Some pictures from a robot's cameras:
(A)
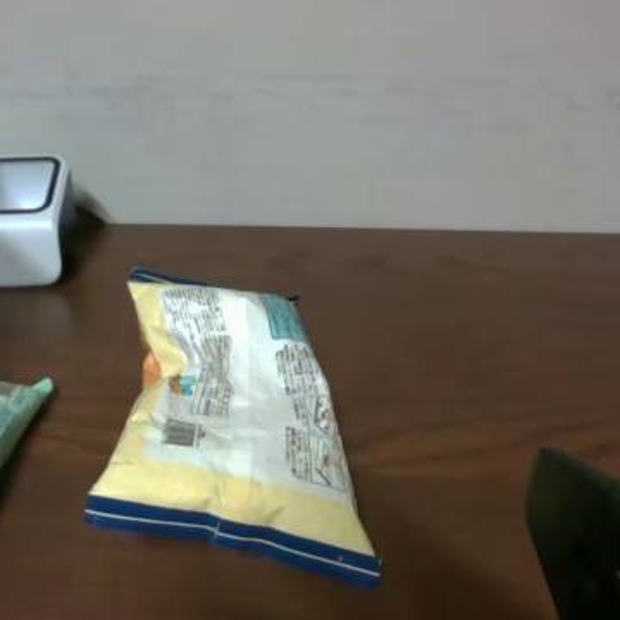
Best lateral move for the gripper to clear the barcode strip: right.
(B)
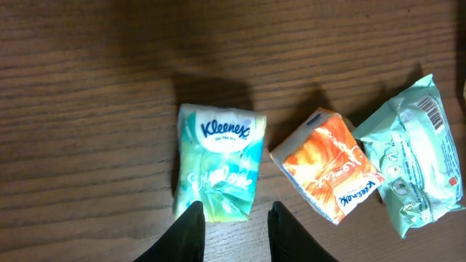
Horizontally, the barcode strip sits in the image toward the right.
